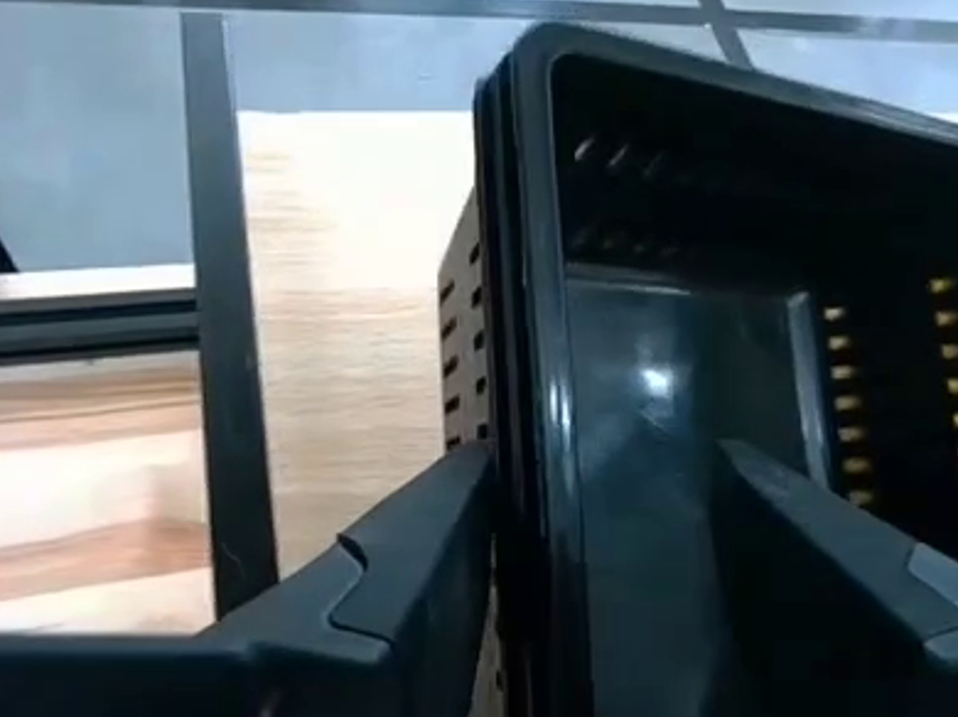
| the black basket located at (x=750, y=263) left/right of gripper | right |
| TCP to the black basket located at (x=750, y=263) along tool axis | 0.05 m |
